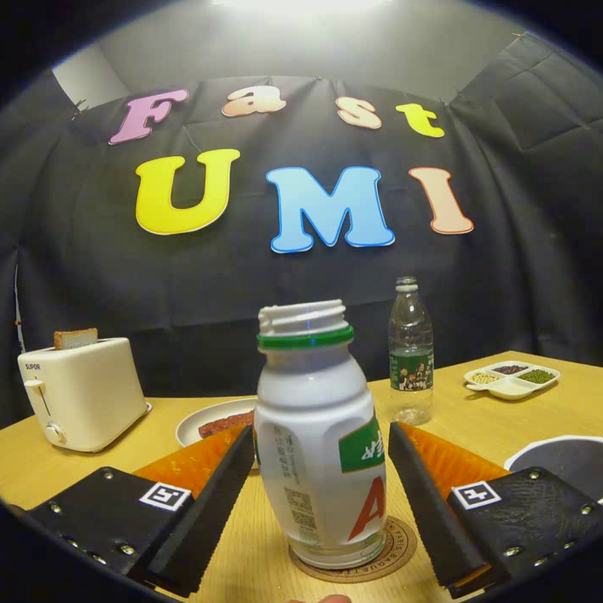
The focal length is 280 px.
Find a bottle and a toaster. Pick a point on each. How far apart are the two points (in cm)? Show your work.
Bottle: pixel (408, 325), depth ≈ 35.8 cm
Toaster: pixel (101, 397), depth ≈ 28.3 cm
Gap in the image plane ≈ 44.1 cm
Depth gap = 35.8 - 28.3 = 7.5 cm
Distance = √(gap in the image plane² + depth gap²) = √(44.1² + 7.5²) = 44.7 cm
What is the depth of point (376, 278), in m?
0.748
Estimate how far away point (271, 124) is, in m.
0.697
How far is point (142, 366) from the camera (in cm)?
60.6
